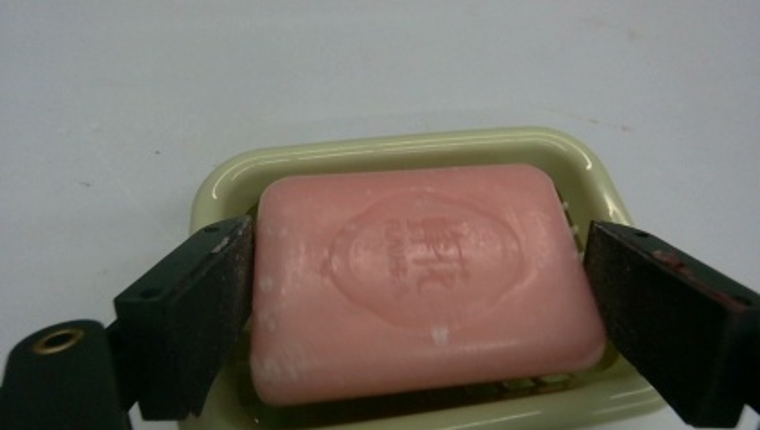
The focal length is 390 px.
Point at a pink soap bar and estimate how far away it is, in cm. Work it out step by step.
Pixel: (423, 291)
Endpoints: (256, 295), (578, 259)
Size in the image = √((578 − 256)² + (295 − 259)²) = 324 px
Real size ≈ 6.9 cm
Depth = focal length × real size / size in the image = 390 × 6.9 / 324 = 8.3 cm
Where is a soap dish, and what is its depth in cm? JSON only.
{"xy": [603, 395], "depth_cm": 8.8}
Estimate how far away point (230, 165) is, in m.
0.11
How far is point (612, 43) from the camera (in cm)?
19.8
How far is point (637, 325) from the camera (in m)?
0.07
